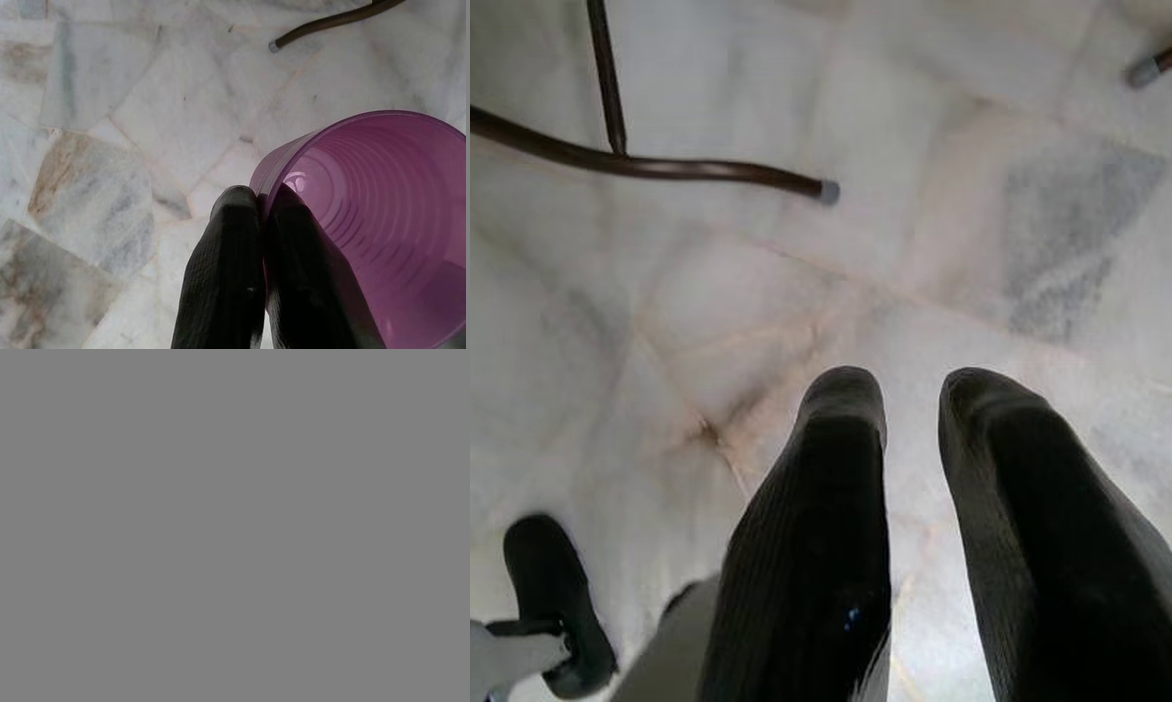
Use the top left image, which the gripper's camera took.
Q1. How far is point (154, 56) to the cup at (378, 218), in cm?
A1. 80.9 cm

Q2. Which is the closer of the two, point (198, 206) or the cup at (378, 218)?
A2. the cup at (378, 218)

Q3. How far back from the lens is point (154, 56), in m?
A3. 0.811 m

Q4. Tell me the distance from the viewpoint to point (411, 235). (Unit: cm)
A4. 12.5 cm

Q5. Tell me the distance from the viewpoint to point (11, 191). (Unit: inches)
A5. 35.8 in

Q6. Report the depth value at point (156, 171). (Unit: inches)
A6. 30.8 in

